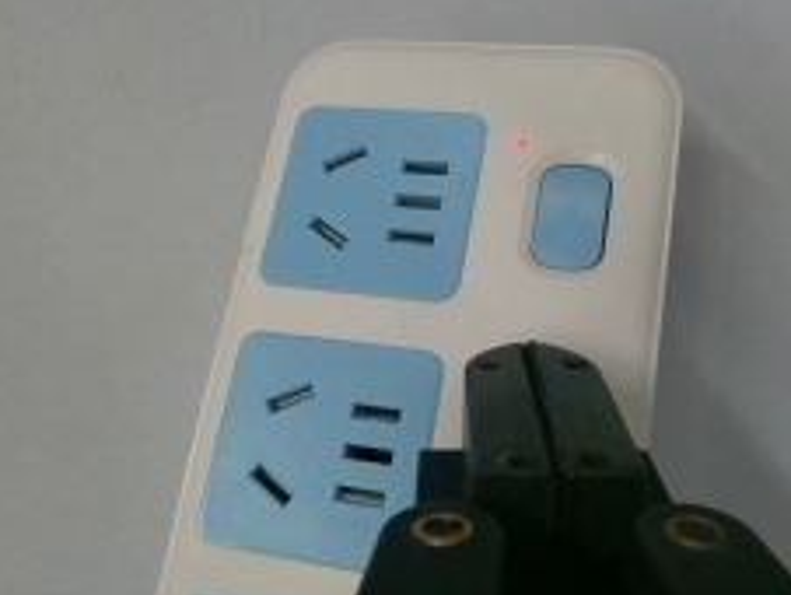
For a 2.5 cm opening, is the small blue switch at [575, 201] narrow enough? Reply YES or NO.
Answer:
YES.
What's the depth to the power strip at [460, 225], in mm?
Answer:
Around 122 mm.
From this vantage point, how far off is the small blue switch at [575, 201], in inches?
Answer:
Roughly 4.7 in from the viewpoint.
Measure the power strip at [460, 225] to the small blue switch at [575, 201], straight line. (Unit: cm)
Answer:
Looks like 1.9 cm.
